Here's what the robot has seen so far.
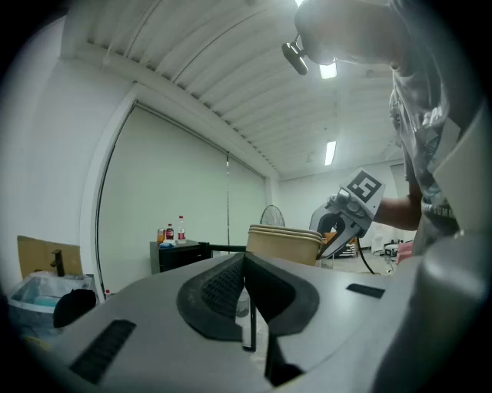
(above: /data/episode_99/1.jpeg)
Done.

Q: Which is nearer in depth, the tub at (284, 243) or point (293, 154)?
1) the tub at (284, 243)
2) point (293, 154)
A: 1
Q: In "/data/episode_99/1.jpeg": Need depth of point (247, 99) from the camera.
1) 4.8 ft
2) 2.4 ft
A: 1
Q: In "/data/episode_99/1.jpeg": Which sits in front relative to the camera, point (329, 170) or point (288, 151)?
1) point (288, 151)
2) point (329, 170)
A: 1
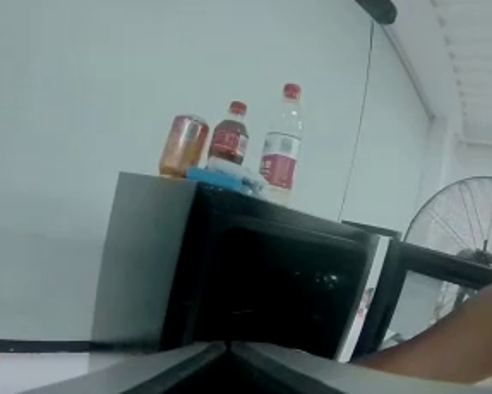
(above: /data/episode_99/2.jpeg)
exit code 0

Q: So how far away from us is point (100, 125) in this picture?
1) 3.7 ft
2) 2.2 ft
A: 2
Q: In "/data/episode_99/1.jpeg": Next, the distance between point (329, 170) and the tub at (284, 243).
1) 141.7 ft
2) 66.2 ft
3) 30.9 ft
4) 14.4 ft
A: 4
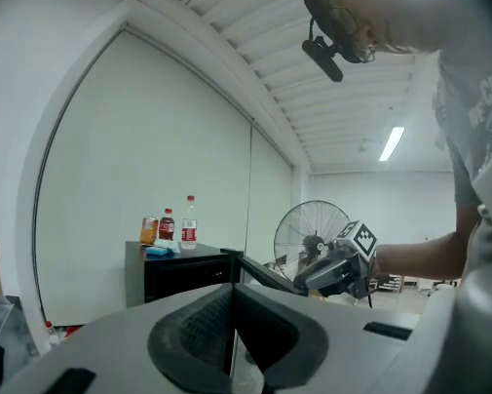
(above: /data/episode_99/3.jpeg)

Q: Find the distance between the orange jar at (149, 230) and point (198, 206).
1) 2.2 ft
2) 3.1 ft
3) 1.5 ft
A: 1
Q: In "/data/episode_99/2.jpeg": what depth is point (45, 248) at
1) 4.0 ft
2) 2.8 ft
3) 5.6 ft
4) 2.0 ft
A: 4
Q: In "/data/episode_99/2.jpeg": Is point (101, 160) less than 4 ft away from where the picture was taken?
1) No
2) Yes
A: 2
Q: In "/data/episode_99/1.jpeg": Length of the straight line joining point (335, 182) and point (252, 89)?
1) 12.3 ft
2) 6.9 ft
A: 1
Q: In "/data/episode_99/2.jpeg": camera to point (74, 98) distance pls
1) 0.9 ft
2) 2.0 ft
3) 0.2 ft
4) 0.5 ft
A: 2
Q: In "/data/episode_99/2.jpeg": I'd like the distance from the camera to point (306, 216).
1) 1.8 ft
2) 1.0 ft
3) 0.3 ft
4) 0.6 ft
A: 2
